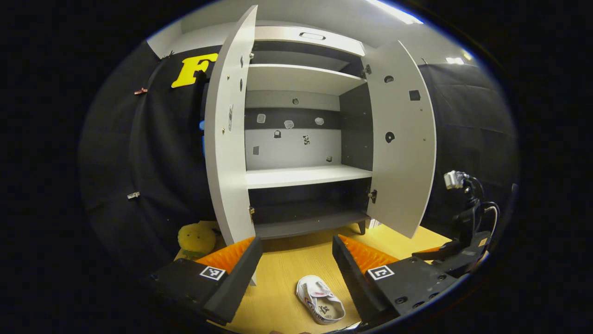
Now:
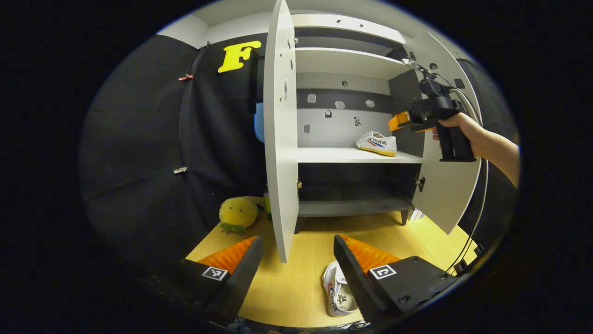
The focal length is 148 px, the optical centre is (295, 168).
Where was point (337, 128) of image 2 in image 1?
[286, 148]
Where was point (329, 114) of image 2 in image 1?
[278, 134]
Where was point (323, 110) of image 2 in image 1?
[272, 130]
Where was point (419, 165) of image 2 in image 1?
[370, 178]
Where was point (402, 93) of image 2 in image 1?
[352, 108]
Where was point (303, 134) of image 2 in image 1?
[252, 156]
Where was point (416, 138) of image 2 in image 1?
[365, 153]
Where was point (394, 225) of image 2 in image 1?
[354, 236]
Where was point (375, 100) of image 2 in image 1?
[325, 117]
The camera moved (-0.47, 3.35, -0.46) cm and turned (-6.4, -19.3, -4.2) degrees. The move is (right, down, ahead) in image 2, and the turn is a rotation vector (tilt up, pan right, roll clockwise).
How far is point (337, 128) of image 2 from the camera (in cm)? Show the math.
Match in image 1: (286, 148)
Lens distortion: too large to triangulate
Depth by eye ≈ 64.7 cm
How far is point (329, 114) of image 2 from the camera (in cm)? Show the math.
Match in image 1: (278, 134)
Lens distortion: too large to triangulate
Depth by eye ≈ 63.3 cm
